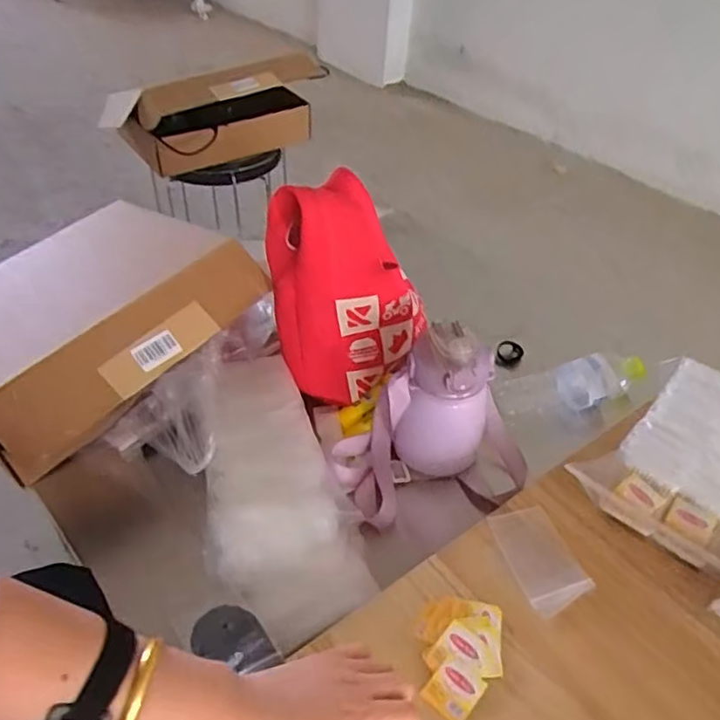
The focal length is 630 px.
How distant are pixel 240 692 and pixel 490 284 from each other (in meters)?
0.94

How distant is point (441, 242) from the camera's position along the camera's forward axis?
1160 millimetres

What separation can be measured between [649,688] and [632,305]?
168.7 centimetres

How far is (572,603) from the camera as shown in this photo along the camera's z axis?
0.59 metres

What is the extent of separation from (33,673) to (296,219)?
0.50m

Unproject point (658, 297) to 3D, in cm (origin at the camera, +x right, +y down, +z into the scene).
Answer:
(94.3, -19.8, 201.5)

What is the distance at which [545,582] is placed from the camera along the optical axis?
60.0 cm

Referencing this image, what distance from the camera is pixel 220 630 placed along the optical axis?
55.6cm

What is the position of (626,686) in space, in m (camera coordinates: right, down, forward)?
(0.228, 0.279, 0.539)

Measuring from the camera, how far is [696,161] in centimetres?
207.7

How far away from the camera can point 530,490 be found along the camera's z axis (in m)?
0.69

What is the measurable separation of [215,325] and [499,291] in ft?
2.18

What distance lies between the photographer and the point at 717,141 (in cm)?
199.9

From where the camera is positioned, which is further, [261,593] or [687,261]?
[687,261]

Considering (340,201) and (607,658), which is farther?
(340,201)

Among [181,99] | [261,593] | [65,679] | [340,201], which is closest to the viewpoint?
[65,679]

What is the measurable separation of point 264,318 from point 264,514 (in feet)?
1.02

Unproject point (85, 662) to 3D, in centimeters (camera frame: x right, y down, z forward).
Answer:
(-16.1, 17.7, 36.3)

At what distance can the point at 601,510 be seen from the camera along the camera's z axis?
65.6 centimetres

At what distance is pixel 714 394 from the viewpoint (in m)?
0.71

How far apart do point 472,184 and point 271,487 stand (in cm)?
159.0

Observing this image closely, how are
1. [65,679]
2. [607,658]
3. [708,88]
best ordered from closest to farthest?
1. [65,679]
2. [607,658]
3. [708,88]

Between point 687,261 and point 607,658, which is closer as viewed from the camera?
point 607,658
